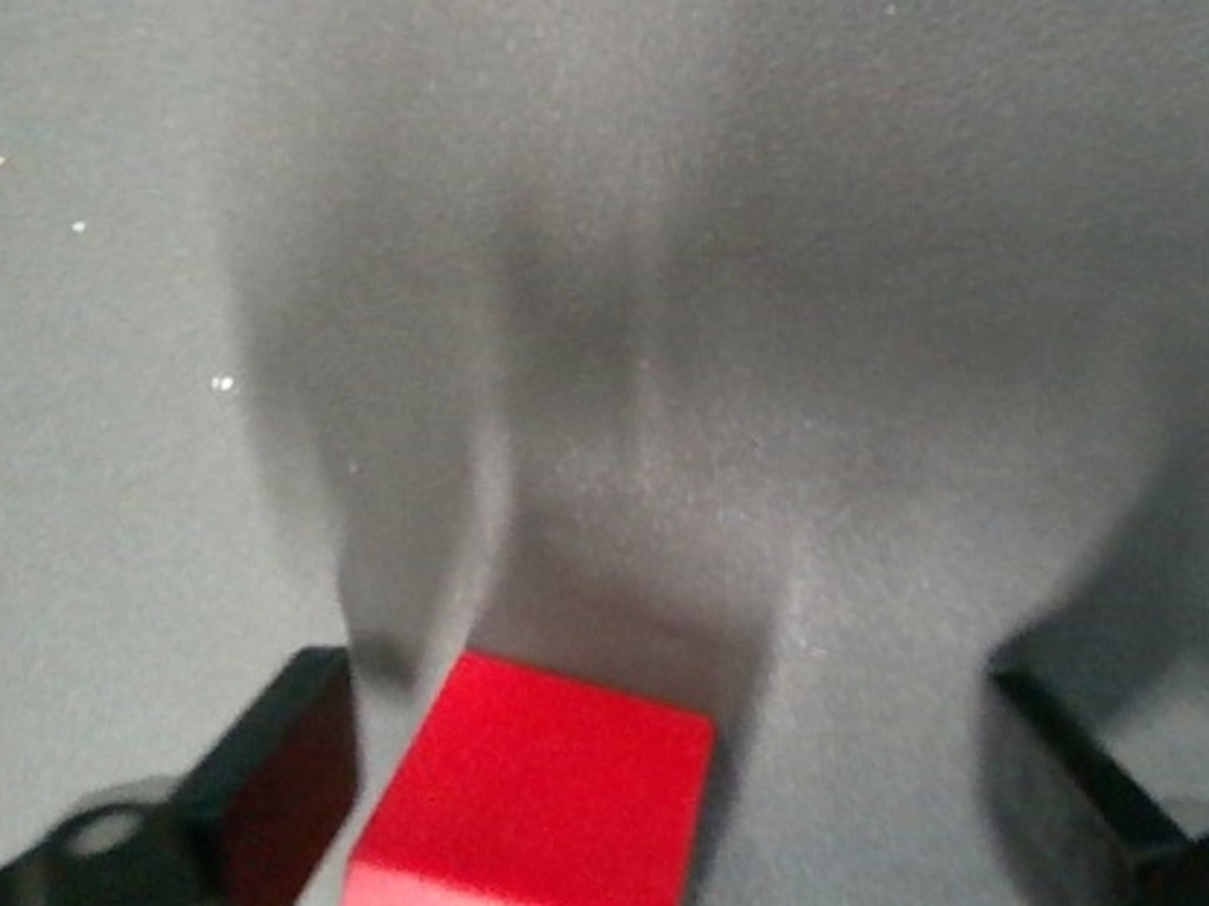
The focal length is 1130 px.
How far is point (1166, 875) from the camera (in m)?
0.10
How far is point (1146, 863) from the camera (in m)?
0.10
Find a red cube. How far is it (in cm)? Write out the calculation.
Location: (531, 817)
Edge pixels: (371, 813), (684, 885)
Apparent span = √((684 - 371)² + (885 - 813)²) = 321 px
Physical span ≈ 3.4 cm
Distance = focal length · physical span / apparent span = 1130 · 3.4 / 321 = 12.0 cm
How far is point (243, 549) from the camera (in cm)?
14.5
